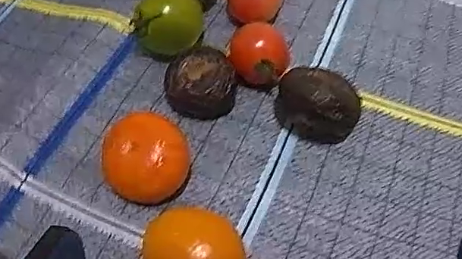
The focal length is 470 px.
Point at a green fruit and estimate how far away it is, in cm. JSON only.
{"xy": [167, 23], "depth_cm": 22.5}
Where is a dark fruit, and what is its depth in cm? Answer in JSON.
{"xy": [319, 105], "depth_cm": 19.8}
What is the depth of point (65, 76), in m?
0.23
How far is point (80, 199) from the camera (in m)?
0.19
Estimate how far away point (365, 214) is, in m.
0.20
